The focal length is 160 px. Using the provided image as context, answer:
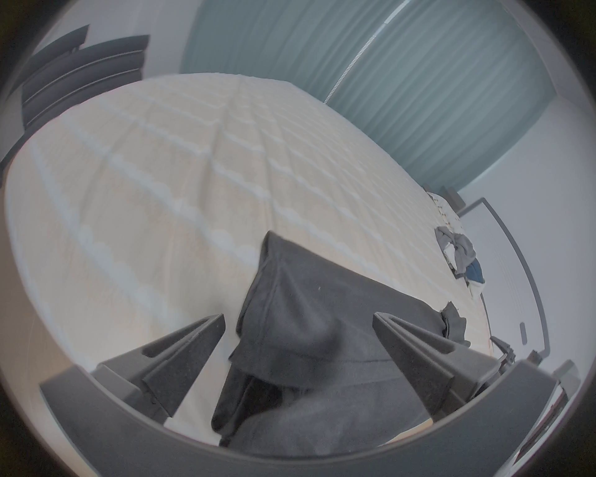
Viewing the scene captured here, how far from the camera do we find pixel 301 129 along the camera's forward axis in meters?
0.357

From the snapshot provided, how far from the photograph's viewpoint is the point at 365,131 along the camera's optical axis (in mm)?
1206

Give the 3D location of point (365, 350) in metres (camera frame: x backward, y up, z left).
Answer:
(-0.126, -0.104, -0.065)

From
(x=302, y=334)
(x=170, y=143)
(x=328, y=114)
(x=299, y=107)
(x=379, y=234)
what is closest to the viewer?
(x=302, y=334)

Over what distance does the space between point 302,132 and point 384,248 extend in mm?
323

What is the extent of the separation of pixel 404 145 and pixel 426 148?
0.717 ft

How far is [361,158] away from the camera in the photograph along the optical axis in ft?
1.599

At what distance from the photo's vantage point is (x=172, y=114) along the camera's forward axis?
17.5cm

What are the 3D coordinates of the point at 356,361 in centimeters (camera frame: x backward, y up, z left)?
(-11.7, -10.8, -5.3)

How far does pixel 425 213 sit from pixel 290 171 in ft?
2.486

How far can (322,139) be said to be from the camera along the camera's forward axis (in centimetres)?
39.1

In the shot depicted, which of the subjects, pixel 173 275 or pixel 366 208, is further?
pixel 366 208

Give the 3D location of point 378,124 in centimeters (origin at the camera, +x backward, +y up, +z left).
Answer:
(-112.5, 99.1, -71.4)

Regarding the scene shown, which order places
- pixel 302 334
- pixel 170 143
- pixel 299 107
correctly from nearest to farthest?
1. pixel 302 334
2. pixel 170 143
3. pixel 299 107

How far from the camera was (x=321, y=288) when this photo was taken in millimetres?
133

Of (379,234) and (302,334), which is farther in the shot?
(379,234)

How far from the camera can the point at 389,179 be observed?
55.8cm

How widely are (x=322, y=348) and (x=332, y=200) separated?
8.19 inches

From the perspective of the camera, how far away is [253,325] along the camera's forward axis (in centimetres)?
9.7

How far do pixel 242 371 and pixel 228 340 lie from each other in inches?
0.97

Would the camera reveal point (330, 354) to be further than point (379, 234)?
No

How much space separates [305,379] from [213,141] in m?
0.279

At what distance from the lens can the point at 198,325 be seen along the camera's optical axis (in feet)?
0.232
